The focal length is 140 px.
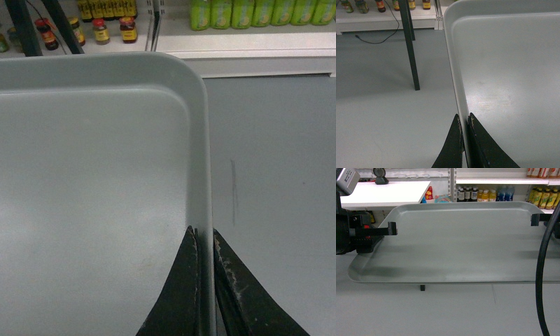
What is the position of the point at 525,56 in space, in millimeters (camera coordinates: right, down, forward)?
(71, -28, 130)

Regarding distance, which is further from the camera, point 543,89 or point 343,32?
point 343,32

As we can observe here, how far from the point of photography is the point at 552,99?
0.367 ft

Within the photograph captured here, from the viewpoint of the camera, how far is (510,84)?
11.7 cm

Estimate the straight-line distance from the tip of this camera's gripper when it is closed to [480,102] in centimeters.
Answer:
2.0

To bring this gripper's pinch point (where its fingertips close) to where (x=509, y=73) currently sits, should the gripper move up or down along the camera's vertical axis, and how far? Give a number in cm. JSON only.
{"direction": "up", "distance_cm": 3.3}

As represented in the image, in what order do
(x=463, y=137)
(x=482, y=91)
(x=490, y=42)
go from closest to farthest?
1. (x=463, y=137)
2. (x=482, y=91)
3. (x=490, y=42)

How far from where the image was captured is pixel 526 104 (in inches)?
4.26

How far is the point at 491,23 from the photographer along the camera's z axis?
0.147 m

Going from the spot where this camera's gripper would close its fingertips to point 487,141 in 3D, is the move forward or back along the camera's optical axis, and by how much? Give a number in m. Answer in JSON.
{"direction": "back", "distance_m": 0.029}

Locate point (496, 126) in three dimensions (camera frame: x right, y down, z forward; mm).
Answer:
(33, 29, 101)

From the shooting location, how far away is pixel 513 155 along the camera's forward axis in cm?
9.3

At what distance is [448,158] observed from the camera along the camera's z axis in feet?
0.206

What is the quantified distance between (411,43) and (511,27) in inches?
30.66

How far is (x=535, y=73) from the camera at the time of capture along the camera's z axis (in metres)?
0.122

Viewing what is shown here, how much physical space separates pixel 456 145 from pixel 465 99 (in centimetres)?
4.6

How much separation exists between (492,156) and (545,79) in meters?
0.093

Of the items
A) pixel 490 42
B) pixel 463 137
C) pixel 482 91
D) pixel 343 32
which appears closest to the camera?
pixel 463 137

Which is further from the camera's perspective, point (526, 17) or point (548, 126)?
point (526, 17)

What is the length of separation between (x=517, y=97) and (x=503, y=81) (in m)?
0.017

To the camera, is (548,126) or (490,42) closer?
(548,126)

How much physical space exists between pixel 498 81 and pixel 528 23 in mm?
82

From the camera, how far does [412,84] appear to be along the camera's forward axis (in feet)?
3.571

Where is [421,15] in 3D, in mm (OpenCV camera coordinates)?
(-258, -655, 1287)

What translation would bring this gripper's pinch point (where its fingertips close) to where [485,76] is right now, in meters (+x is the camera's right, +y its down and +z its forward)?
(0.022, -0.031, 0.020)

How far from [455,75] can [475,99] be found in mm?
24

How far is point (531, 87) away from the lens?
0.116 meters
